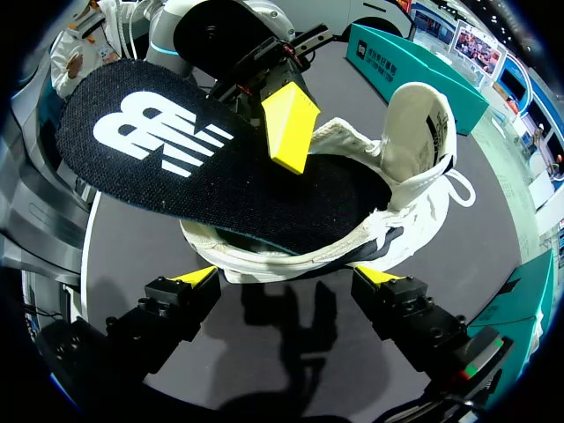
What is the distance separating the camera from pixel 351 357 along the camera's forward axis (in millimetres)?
139

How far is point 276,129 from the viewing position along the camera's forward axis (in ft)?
0.258

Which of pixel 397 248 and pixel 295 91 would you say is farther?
pixel 397 248

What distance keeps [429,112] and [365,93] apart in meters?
0.358

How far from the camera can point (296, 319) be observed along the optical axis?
6.43 inches

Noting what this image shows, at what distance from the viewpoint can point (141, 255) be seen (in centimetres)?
18.8

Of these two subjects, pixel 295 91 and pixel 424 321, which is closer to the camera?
pixel 424 321

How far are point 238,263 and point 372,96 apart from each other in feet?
1.416

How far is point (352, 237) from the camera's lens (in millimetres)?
97

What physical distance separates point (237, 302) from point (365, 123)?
0.337 meters

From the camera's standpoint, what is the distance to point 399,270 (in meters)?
0.182

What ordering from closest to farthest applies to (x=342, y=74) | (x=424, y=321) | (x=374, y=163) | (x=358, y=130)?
(x=424, y=321) → (x=374, y=163) → (x=358, y=130) → (x=342, y=74)

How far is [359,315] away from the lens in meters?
0.162

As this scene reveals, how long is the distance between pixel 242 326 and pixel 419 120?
0.752 feet

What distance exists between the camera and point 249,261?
109mm

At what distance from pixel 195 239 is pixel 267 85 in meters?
0.101

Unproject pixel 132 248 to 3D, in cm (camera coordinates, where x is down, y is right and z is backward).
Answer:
(6.5, -21.6, -19.1)

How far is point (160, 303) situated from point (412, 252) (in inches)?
8.54

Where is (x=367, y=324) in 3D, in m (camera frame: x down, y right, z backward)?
(0.132, 0.087, -0.156)

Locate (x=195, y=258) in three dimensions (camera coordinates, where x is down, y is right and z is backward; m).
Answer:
(0.064, -0.105, -0.191)

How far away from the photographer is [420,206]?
146 millimetres

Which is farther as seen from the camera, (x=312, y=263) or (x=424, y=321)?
(x=312, y=263)

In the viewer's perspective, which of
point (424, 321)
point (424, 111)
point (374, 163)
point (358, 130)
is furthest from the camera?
point (358, 130)
